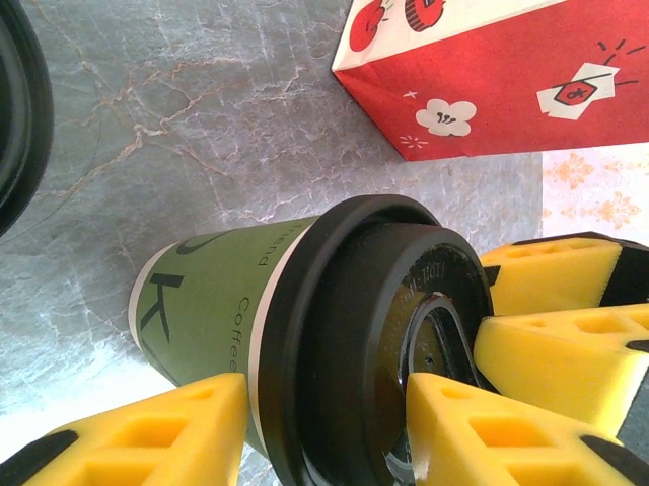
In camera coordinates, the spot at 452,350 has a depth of 4.5 inches.
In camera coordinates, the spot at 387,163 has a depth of 12.0 inches.
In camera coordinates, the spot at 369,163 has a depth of 11.3 inches.
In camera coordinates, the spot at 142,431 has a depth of 2.8 inches.
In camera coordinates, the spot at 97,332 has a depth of 6.1 inches.
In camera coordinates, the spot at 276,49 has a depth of 8.6 inches.
